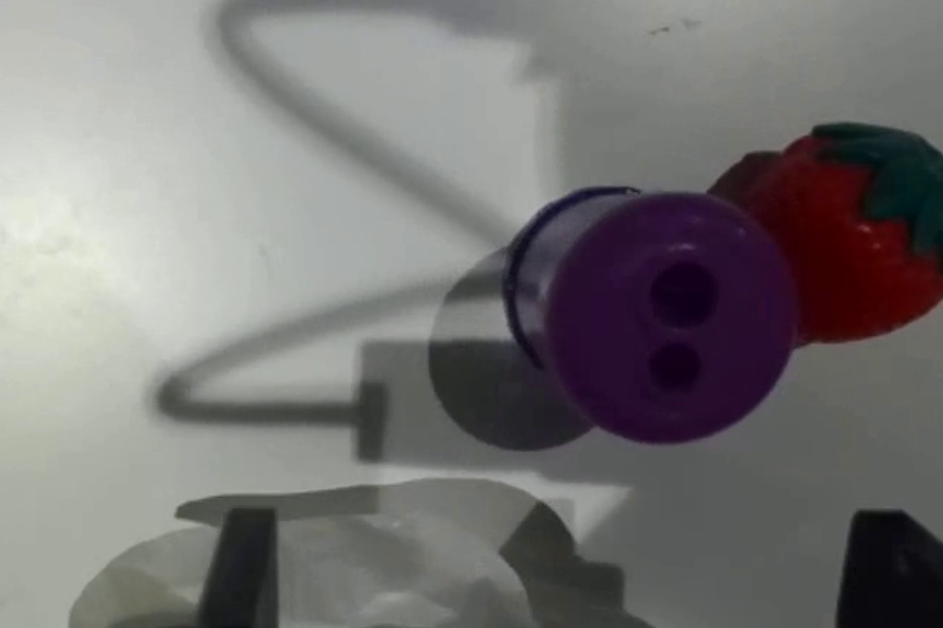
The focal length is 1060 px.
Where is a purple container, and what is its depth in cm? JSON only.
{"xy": [673, 321], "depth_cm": 18.5}
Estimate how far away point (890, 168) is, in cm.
19.8
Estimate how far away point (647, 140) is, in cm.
23.5
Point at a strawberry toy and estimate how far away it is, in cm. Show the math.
Location: (858, 244)
Edges: (820, 125), (911, 322)
Size in the image = sqrt((911 - 820)^2 + (322 - 125)^2) = 217 px
Actual size: about 4.3 cm
Depth = focal length * actual size / size in the image = 1060 * 4.3 / 217 = 21.0 cm
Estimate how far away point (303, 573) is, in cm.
22.6
